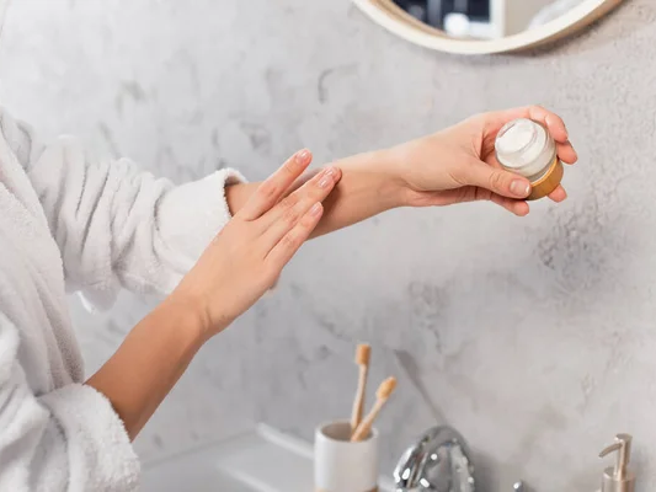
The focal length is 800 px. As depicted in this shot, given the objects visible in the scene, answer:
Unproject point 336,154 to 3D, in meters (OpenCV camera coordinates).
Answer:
(0.01, -0.12, 1.06)

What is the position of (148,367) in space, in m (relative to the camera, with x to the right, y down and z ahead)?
(-0.16, 0.11, 0.72)

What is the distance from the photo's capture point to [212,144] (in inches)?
48.2

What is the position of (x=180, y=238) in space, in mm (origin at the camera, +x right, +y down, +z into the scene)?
(-168, -9, 907)

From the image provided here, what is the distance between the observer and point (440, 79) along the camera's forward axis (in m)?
0.94

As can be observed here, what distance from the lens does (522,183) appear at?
69 cm

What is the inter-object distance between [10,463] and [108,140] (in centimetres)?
87

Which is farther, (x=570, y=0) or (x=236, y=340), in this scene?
(x=236, y=340)

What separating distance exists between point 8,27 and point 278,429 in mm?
927

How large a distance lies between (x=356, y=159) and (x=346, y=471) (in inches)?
14.7

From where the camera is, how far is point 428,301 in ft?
3.28

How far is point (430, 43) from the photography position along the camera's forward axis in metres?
0.90

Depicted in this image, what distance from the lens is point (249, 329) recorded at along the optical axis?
1.25m

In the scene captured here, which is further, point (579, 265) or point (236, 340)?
point (236, 340)

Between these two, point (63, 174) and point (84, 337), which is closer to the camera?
point (63, 174)

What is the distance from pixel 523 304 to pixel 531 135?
0.90 ft

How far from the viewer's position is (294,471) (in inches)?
45.5

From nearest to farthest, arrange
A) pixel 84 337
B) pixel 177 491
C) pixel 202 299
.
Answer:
1. pixel 202 299
2. pixel 177 491
3. pixel 84 337

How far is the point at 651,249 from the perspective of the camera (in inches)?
31.4

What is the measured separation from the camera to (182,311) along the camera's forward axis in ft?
2.53

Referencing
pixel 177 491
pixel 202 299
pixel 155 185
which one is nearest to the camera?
pixel 202 299

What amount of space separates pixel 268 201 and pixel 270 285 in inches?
3.4

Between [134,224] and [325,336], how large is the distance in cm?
35
